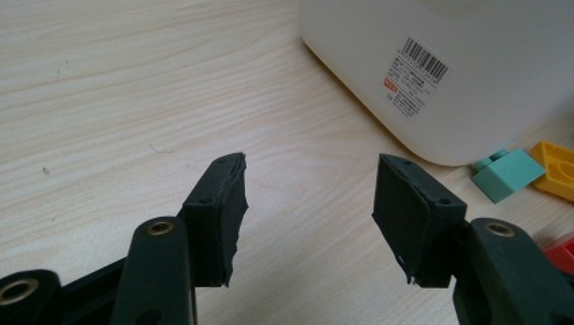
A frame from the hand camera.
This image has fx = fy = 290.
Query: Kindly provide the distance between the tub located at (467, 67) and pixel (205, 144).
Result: About 13.5 cm.
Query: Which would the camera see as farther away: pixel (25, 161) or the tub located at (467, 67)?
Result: Pixel (25, 161).
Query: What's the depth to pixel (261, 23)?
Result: About 24.5 cm.
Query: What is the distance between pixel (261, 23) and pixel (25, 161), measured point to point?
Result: About 18.8 cm.
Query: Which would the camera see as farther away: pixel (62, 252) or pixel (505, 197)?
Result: Pixel (505, 197).
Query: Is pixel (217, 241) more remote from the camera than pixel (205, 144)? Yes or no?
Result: No.
